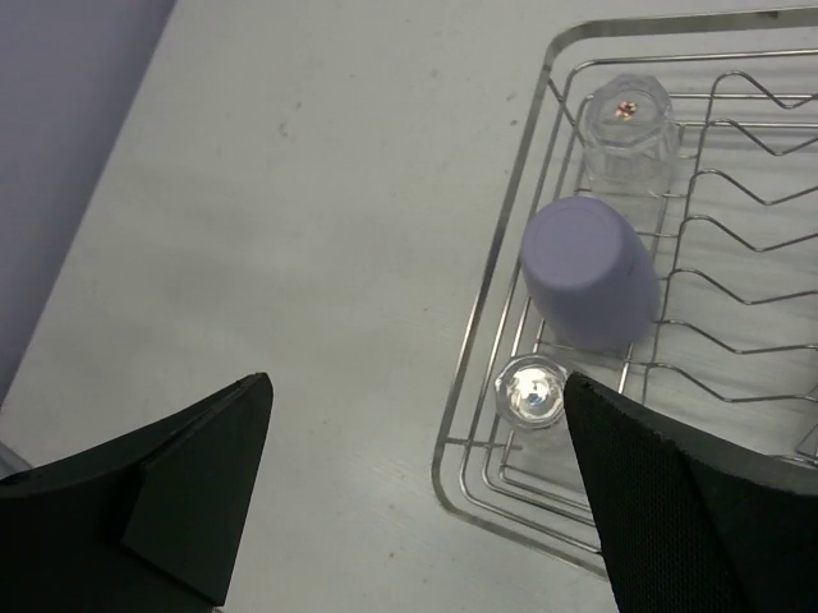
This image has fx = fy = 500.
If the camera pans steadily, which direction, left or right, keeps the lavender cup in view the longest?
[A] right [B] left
A
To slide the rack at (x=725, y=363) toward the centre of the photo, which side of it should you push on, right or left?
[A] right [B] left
A
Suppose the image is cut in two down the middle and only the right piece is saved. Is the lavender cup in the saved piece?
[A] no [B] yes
B
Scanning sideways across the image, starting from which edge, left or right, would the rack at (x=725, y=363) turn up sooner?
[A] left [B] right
B
